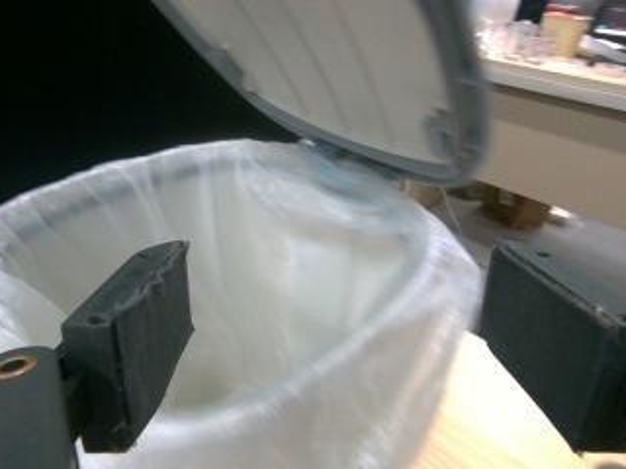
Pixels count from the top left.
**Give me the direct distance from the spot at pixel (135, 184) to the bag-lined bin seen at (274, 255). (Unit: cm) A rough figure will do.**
about 10 cm

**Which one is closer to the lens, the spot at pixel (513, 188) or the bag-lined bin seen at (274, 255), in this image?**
the bag-lined bin seen at (274, 255)

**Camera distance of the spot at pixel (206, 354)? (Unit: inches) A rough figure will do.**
about 13 in

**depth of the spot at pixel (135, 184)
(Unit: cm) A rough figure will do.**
about 26 cm

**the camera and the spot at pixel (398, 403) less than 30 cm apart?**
yes

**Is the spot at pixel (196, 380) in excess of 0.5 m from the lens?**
no

